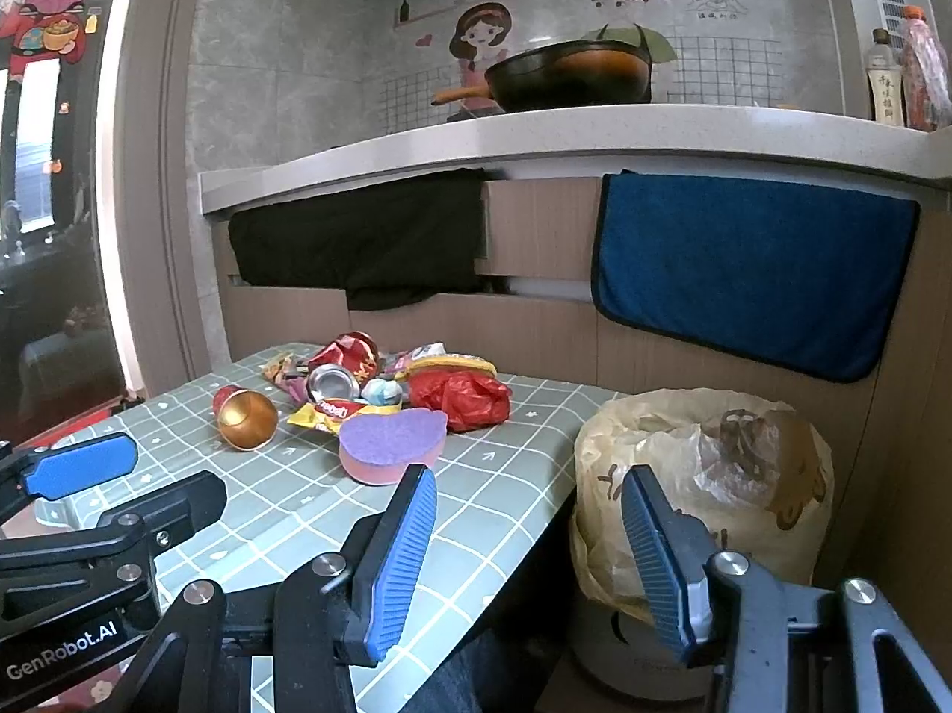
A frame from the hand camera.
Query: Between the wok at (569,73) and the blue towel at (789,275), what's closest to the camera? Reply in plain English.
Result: That's the blue towel.
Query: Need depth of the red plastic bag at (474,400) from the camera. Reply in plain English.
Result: The red plastic bag at (474,400) sits about 18.4 in away.
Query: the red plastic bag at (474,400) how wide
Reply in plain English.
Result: Just about 2.5 in.
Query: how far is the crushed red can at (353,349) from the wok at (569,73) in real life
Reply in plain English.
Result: Around 21.9 in, point to point.
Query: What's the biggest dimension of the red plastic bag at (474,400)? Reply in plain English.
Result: It measures roughly 4.1 in.
